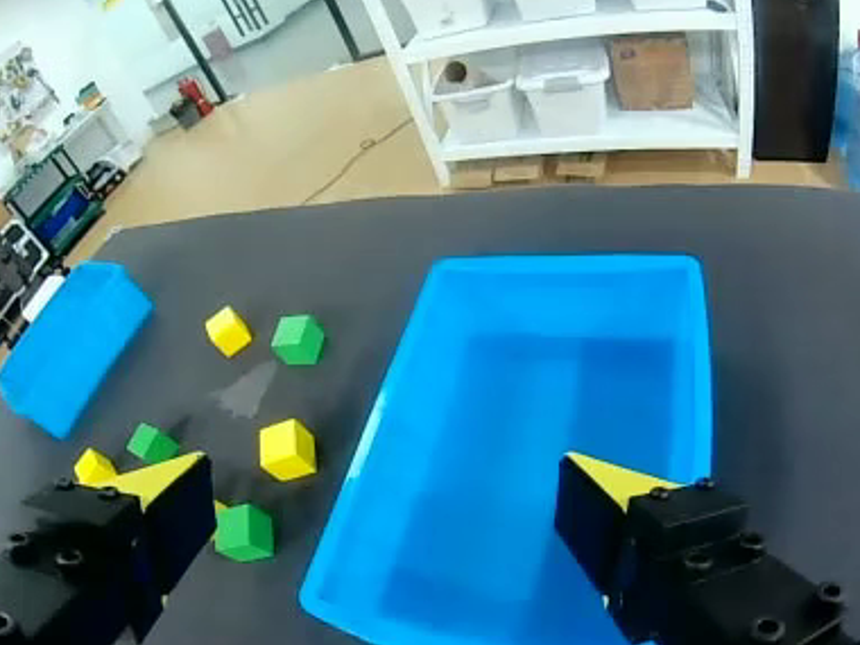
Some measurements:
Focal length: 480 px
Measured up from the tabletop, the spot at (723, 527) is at 19.4 centimetres.
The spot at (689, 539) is 19.6 centimetres above the tabletop.
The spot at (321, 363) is 0.0 centimetres above the tabletop.
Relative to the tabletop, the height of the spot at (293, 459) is 2.7 centimetres.
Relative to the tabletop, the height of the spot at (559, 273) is 7.1 centimetres.
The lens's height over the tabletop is 28.1 centimetres.
